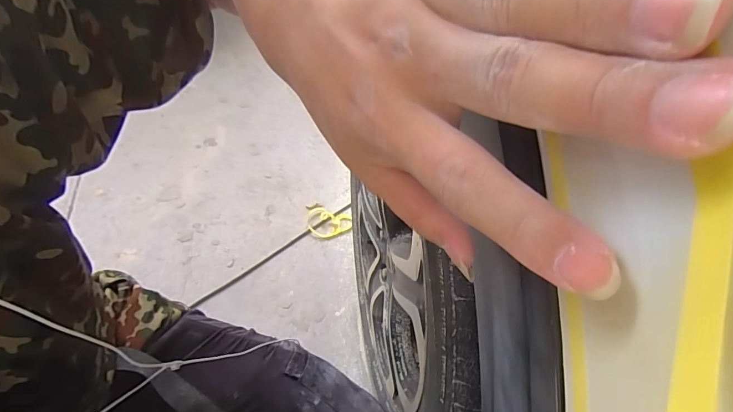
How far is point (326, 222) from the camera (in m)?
1.029
